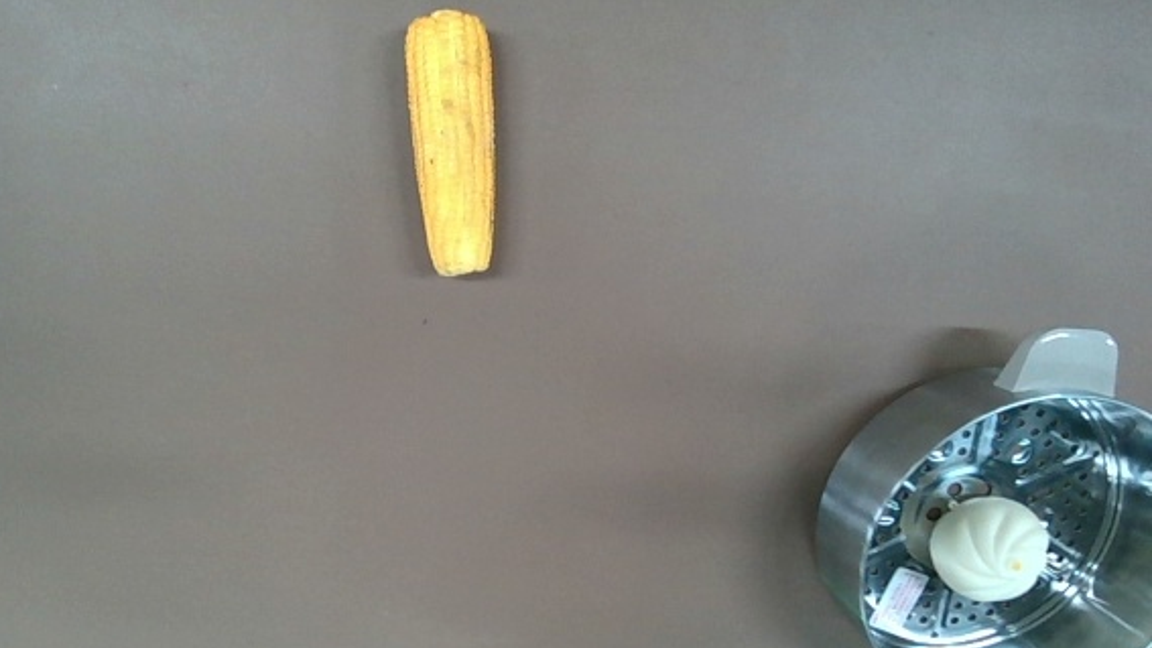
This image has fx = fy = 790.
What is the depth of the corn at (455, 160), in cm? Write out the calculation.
Actual size ≈ 15.3 cm
Endpoints: (444, 10), (464, 274)
Apparent size = √((464 − 444)² + (274 − 10)²) = 265 px
Depth = focal length × actual size ÷ apparent size = 790 × 15.3 ÷ 265 = 45.6 cm
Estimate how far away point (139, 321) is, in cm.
53.8
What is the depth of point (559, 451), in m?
0.57
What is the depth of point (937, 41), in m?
0.50
